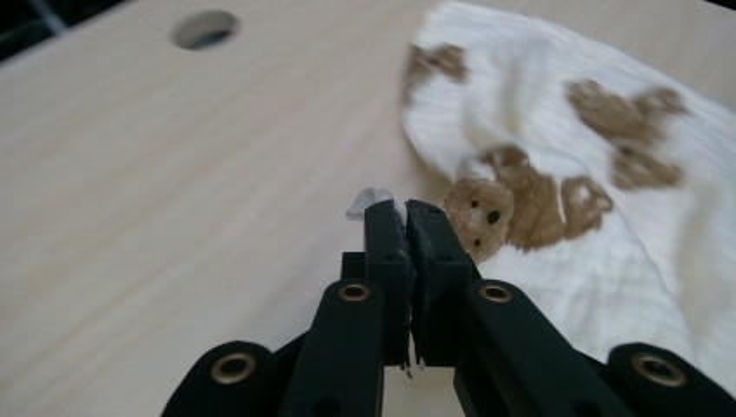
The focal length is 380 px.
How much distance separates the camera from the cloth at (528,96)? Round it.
About 23 cm.
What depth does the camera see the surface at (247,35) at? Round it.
Roughly 28 cm.
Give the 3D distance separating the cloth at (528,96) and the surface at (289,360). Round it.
~22 cm
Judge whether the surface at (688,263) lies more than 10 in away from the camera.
No
